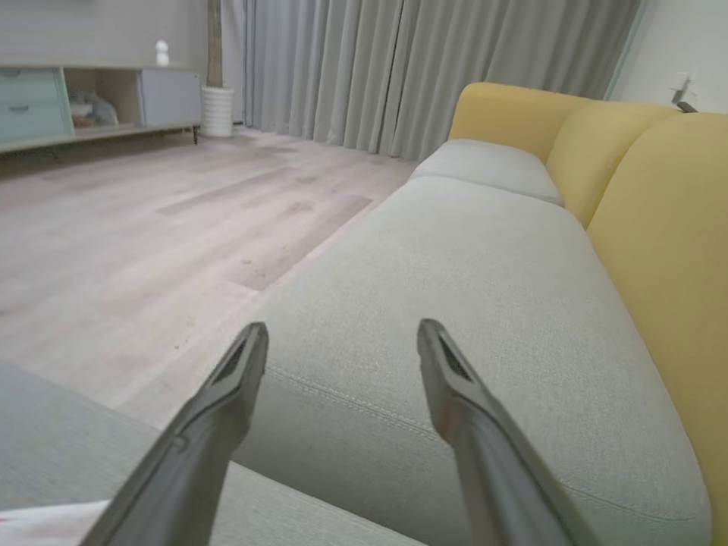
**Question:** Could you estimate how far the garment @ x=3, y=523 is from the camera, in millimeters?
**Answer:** about 166 millimeters

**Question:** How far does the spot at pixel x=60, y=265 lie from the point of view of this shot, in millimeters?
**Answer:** about 1088 millimeters

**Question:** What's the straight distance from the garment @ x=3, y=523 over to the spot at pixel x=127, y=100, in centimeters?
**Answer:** about 265.2 centimeters

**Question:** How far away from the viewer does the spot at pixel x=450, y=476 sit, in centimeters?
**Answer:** about 35.7 centimeters

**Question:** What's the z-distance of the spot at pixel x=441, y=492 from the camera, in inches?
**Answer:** about 14.1 inches

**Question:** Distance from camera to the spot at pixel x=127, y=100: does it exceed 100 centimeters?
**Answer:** yes

